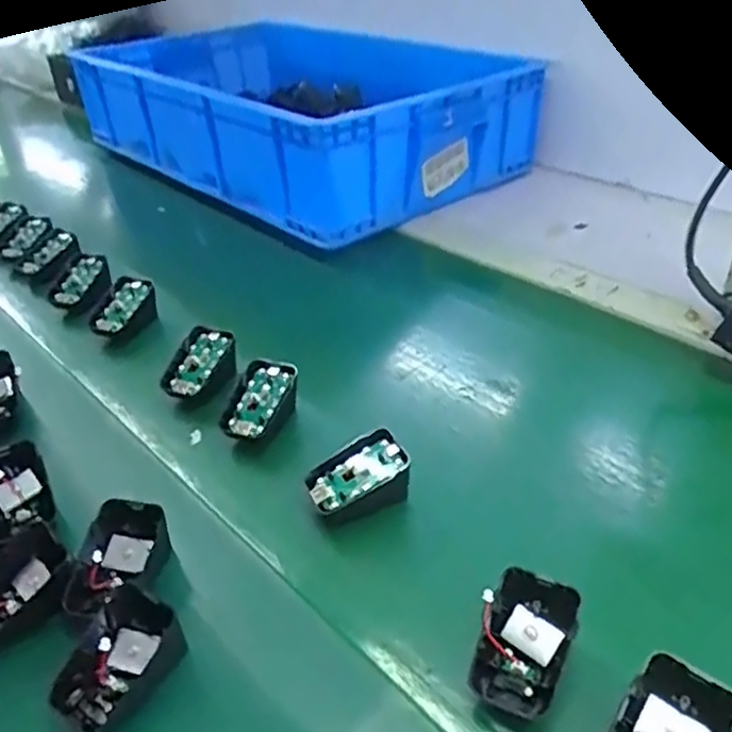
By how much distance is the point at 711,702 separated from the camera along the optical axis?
31.2cm

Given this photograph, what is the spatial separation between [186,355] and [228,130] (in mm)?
366

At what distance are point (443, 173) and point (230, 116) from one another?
0.270 m

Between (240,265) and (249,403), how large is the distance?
662 millimetres

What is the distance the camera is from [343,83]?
1184 millimetres

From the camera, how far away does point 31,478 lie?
0.465 m

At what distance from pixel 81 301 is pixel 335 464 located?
0.395 meters

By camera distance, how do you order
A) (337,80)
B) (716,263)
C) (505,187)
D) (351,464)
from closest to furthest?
1. (351,464)
2. (716,263)
3. (505,187)
4. (337,80)

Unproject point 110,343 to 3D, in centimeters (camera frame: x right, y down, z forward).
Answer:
(-25.1, -2.2, 66.2)

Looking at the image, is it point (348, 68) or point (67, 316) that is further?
point (348, 68)

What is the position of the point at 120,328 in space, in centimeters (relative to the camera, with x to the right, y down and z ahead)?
(-23.9, -3.7, 65.7)

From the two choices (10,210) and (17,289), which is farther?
(10,210)

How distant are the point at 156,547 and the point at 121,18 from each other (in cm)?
196.7

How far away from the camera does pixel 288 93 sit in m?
1.120

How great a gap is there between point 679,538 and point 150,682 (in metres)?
0.480

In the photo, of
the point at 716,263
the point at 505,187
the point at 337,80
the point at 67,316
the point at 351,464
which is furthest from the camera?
the point at 337,80

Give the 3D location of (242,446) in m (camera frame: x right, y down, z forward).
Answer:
(-0.096, 0.062, 0.521)

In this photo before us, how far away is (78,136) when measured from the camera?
1396 mm

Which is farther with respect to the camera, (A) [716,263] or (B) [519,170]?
(B) [519,170]

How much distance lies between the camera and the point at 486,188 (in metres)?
0.925

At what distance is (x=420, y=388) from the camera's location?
57.4 cm

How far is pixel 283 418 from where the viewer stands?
0.528 meters

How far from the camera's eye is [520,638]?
364mm
